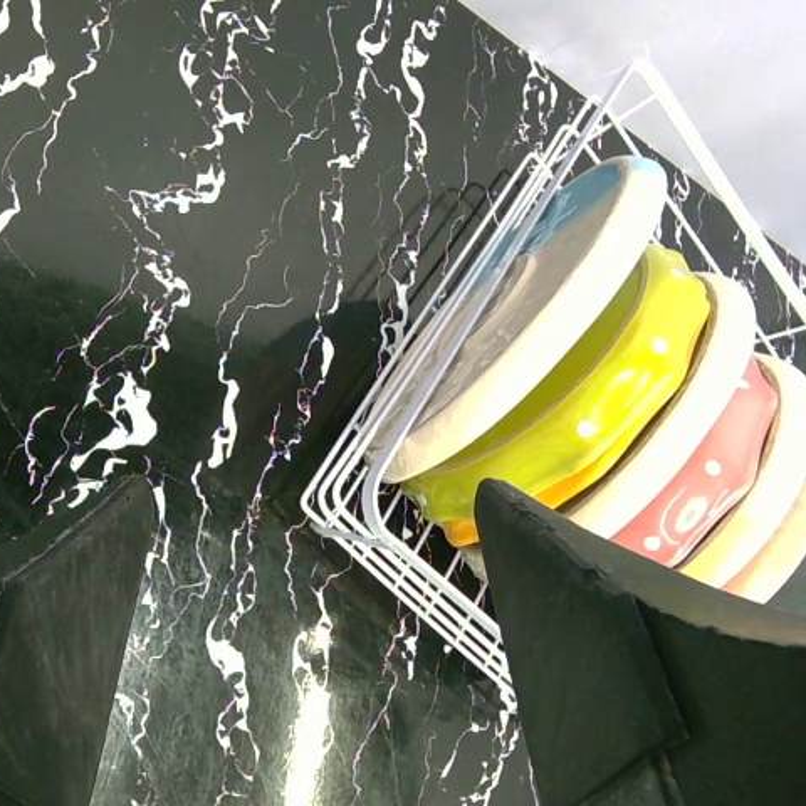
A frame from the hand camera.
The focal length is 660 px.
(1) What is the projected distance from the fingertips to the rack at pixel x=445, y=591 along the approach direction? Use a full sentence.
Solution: In the pointing direction, the distance still to close between the jaws and the rack is 4.9 centimetres.
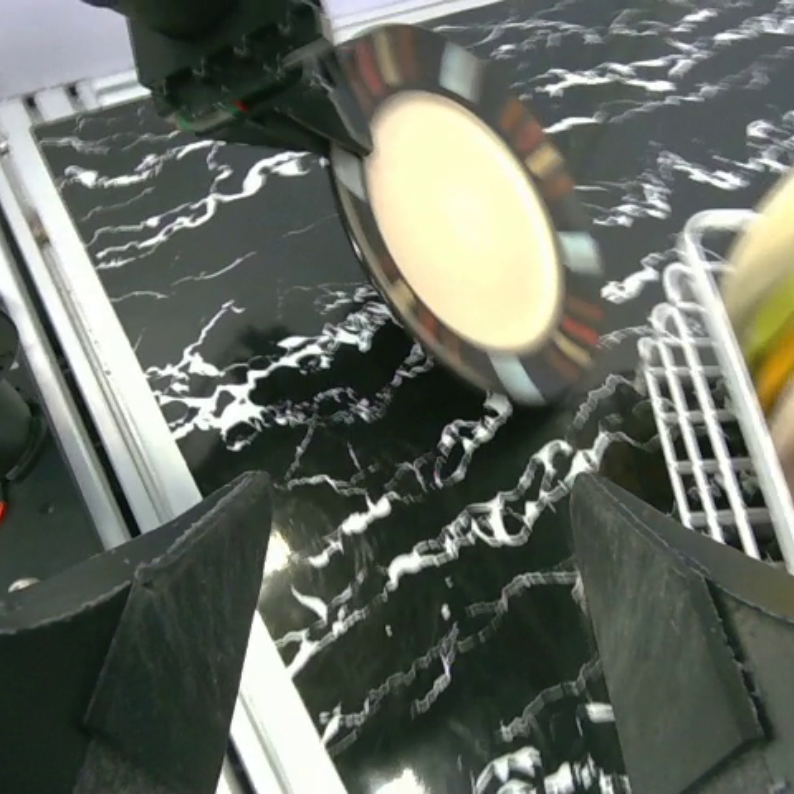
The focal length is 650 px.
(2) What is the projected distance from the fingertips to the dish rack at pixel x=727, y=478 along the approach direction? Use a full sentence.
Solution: In the pointing direction, the distance still to close between the jaws and the dish rack is 11.8 centimetres.
